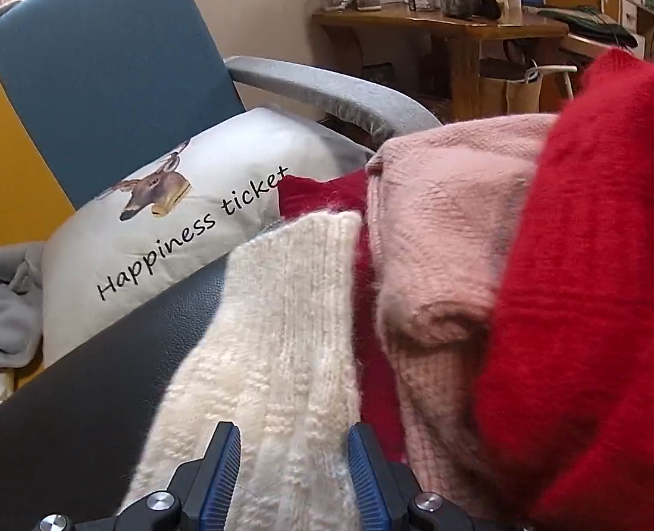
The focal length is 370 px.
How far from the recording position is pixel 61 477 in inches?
5.57

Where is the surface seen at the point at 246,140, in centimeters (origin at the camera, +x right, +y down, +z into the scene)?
(-11.1, -18.5, 50.2)

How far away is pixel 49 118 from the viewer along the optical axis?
1.594 ft

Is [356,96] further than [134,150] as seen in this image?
No

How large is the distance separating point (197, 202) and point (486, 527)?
1.477 ft

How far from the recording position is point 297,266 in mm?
161

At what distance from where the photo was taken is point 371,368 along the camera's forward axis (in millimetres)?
131

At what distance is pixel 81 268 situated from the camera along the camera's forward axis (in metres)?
0.412

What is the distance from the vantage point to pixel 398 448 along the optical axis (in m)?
0.113

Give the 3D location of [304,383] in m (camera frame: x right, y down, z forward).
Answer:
(-0.008, 0.044, 0.132)

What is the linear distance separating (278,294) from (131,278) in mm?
325

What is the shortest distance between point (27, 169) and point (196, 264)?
1.418 ft

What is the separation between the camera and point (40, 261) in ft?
1.629

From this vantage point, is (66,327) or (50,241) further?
(50,241)

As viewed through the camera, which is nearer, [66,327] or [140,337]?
[140,337]

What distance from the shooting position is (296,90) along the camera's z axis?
0.499 meters

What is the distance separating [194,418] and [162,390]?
0.048m

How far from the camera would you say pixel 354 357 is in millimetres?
132

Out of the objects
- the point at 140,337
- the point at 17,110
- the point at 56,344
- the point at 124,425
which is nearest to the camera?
the point at 124,425

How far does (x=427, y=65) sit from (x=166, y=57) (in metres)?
0.849

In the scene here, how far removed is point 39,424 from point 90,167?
55.1 centimetres

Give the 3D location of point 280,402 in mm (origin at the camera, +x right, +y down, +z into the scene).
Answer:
(-17, 52, 132)

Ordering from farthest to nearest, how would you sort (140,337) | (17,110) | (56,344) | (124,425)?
(17,110) > (56,344) > (140,337) > (124,425)
